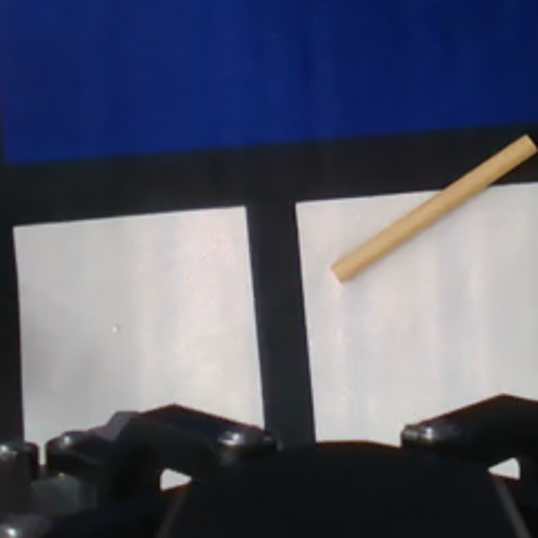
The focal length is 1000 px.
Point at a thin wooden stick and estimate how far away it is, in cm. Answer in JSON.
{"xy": [516, 152], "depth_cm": 42.2}
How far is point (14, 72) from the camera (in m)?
0.424
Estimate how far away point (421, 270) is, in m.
0.427
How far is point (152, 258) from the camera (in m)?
0.425
